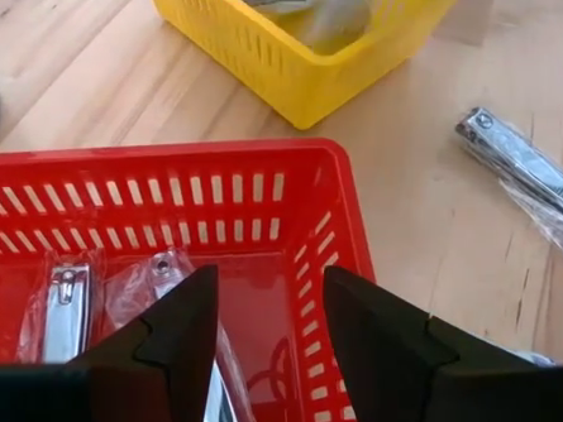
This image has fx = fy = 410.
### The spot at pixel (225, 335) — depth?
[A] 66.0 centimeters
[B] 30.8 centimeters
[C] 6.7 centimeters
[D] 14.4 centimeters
D

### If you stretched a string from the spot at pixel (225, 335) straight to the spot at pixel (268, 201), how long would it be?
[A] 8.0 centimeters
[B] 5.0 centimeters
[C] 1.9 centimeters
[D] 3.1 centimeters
B

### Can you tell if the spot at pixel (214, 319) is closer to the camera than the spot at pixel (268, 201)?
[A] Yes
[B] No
A

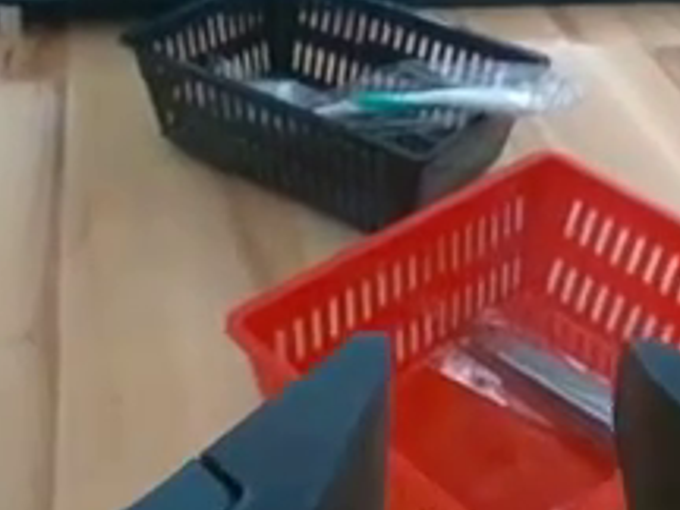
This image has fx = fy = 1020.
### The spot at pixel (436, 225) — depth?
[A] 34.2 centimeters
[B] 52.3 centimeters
A

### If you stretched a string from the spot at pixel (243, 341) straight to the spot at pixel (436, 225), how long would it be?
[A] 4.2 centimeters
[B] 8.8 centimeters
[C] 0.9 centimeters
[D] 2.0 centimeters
B

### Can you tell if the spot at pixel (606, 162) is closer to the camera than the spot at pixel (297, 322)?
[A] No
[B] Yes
A

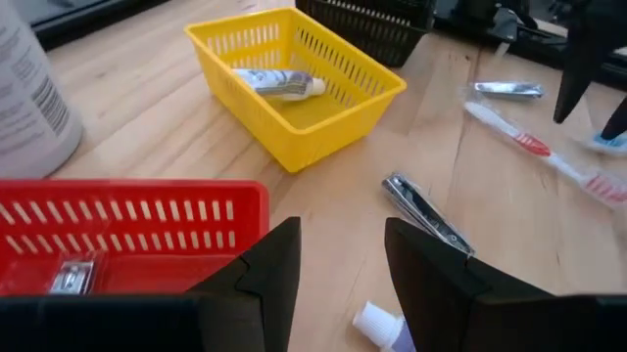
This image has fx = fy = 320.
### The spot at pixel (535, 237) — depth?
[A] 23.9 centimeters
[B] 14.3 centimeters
A

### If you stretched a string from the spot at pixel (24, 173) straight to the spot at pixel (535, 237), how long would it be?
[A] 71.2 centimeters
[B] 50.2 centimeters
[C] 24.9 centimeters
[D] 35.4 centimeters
D

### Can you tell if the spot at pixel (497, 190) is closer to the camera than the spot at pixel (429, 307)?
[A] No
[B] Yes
A

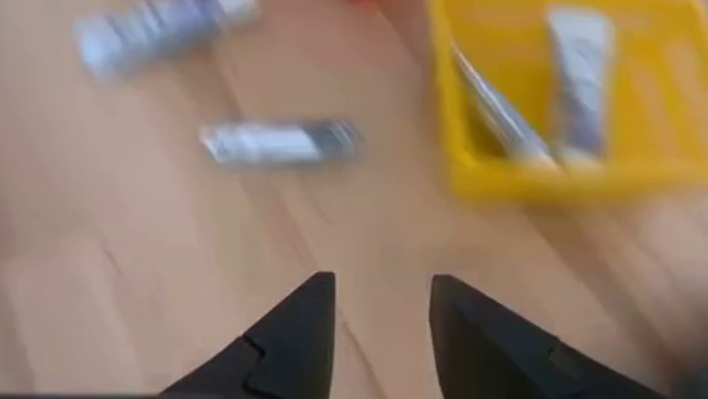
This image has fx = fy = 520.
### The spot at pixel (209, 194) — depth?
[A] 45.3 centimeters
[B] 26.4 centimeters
B

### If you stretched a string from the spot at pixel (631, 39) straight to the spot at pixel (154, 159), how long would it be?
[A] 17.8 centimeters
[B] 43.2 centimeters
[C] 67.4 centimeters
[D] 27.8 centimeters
D

